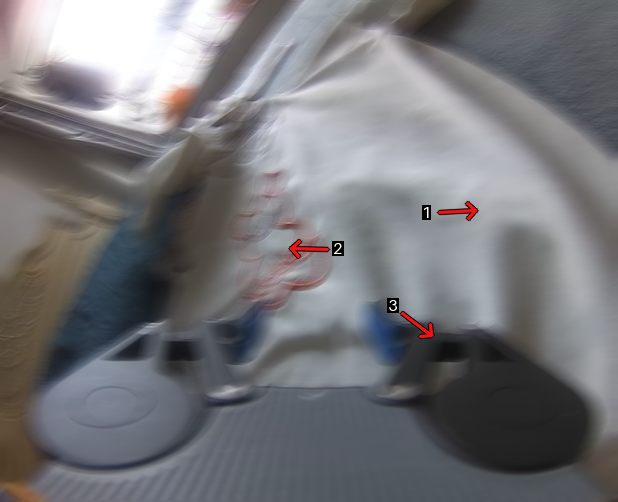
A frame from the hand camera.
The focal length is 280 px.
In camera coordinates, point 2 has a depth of 0.281 m.
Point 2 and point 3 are 0.206 m apart.
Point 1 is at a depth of 0.136 m.
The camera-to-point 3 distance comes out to 0.085 m.
